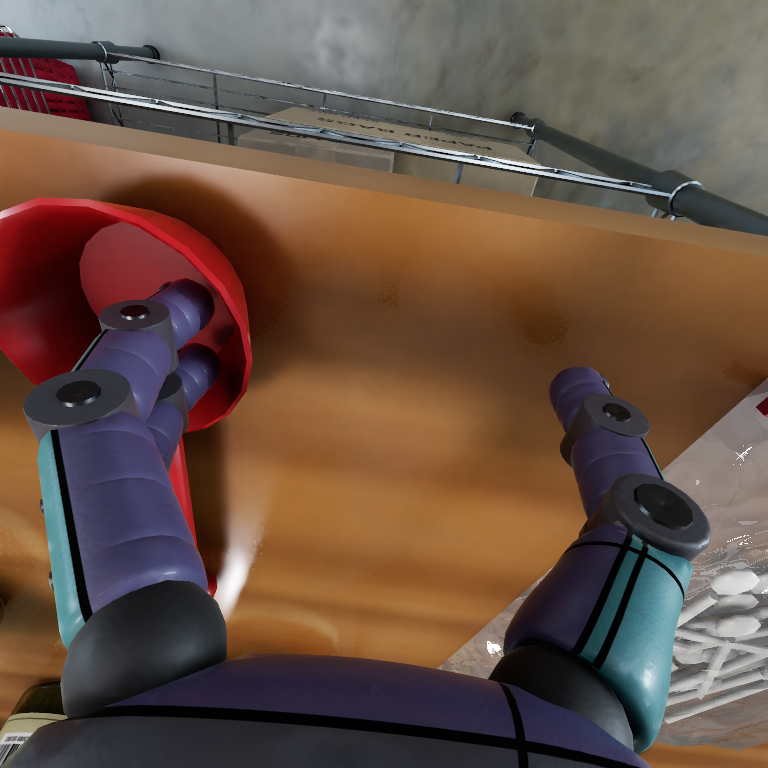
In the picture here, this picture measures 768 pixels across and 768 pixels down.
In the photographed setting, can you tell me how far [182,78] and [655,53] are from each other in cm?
99.2

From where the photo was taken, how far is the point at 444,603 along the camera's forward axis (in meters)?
0.184

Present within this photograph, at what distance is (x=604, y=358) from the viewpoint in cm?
10.8

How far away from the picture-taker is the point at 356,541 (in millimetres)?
160

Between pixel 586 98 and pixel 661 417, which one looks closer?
pixel 661 417

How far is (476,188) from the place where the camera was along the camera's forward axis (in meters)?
0.104

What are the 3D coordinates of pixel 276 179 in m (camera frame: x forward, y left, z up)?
(0.087, 0.022, 0.041)

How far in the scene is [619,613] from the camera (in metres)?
0.047

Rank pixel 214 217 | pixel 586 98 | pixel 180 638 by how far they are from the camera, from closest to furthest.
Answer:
pixel 180 638 → pixel 214 217 → pixel 586 98

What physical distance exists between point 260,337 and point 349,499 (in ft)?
0.216

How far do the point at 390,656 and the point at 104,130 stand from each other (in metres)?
0.239

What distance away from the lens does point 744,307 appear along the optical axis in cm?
9.8

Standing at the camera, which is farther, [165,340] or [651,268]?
[651,268]

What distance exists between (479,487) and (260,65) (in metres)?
1.091

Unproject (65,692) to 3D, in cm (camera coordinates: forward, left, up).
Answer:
(3.3, 2.4, -2.4)

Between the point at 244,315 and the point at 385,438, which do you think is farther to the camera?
the point at 385,438

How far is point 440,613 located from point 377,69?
1.051 meters

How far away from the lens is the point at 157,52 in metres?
0.899

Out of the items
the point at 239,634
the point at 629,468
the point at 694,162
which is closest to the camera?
the point at 629,468

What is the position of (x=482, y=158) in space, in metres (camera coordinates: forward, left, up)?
(0.389, -0.089, 0.205)

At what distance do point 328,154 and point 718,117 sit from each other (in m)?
0.941

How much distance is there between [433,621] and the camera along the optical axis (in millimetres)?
194

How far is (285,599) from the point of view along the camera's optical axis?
0.617 feet
